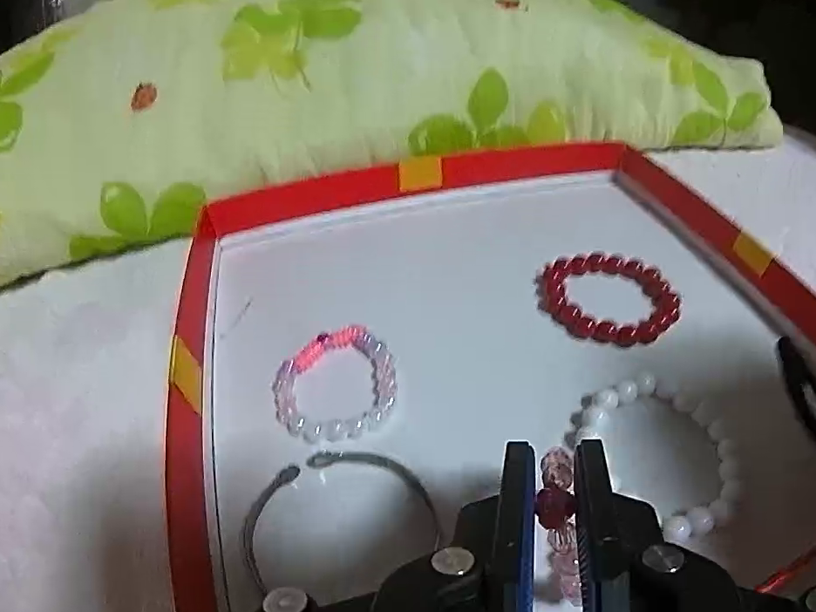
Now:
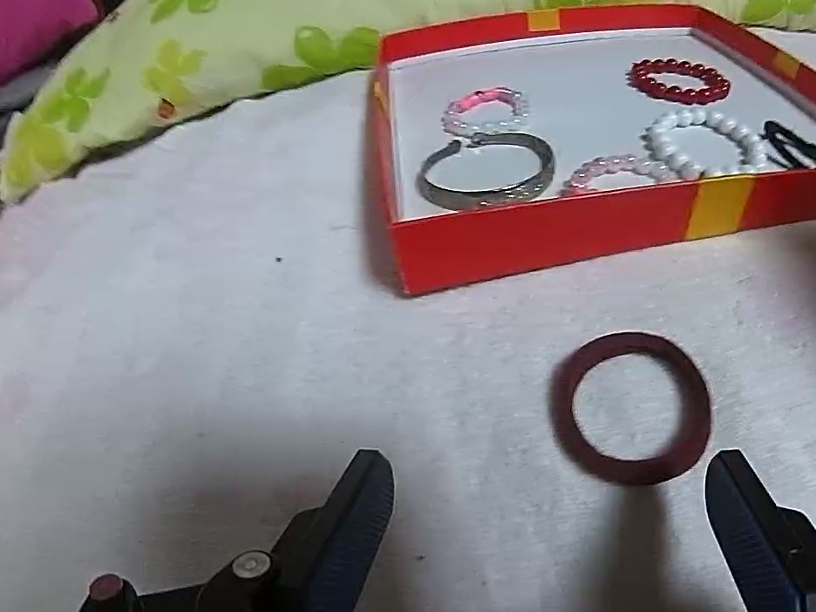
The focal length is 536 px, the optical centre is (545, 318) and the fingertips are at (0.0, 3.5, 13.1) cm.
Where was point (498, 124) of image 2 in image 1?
[351, 428]
